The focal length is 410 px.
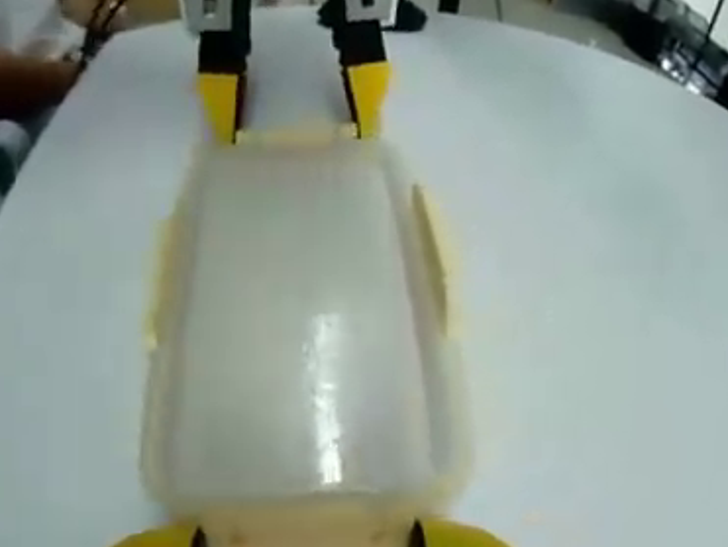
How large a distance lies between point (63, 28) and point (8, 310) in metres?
0.68

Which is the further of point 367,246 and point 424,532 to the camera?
point 367,246

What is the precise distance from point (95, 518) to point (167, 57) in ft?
1.12

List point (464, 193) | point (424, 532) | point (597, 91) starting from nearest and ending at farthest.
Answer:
point (424, 532) < point (464, 193) < point (597, 91)

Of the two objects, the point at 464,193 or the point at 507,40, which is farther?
the point at 507,40

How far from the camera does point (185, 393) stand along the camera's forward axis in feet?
0.41

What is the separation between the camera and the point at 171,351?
13.2cm

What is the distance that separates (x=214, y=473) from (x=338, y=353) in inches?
2.22

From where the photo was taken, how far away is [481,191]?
0.21 meters

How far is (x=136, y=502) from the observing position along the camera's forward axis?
0.11m

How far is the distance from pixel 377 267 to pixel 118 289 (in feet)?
0.36

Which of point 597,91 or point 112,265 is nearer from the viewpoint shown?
point 112,265

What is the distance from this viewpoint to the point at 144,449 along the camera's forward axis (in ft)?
0.39

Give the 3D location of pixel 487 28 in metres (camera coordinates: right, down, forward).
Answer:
(0.147, -0.279, 0.398)

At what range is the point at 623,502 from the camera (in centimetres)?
12.5

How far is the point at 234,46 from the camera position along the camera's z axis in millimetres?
177

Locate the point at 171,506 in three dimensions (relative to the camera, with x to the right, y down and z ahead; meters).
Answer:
(-0.058, 0.071, 0.103)

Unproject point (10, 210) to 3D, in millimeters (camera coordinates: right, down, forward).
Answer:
(-207, -46, 181)

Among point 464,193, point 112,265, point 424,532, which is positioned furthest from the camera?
point 464,193

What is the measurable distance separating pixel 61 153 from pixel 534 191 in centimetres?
29.2

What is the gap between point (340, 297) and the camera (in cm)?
15.0

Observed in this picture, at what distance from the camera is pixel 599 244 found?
0.20m
